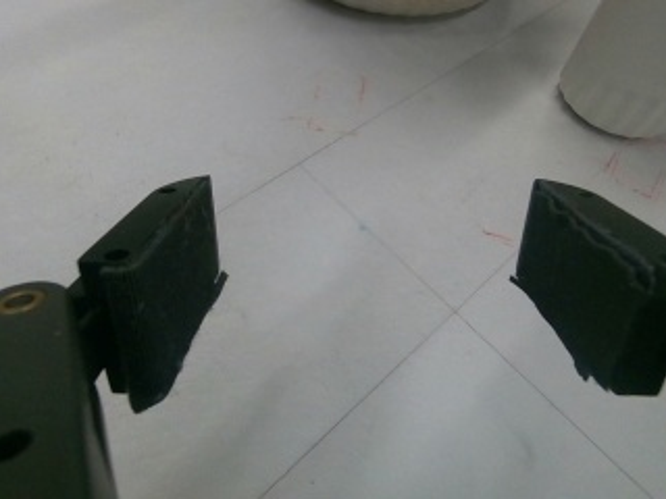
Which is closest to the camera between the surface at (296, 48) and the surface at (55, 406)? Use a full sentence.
Of the surface at (296, 48) and the surface at (55, 406), the shallower in depth is the surface at (55, 406).
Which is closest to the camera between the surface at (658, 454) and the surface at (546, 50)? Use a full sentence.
Of the surface at (658, 454) and the surface at (546, 50), the shallower in depth is the surface at (658, 454).
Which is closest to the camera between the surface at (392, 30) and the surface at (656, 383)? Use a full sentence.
Of the surface at (392, 30) and the surface at (656, 383), the shallower in depth is the surface at (656, 383).
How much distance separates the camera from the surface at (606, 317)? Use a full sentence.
From the lens, the surface at (606, 317) is about 8.1 centimetres away.
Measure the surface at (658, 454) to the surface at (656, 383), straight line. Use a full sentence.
The direct distance between the surface at (658, 454) and the surface at (656, 383) works out to 9.5 centimetres.
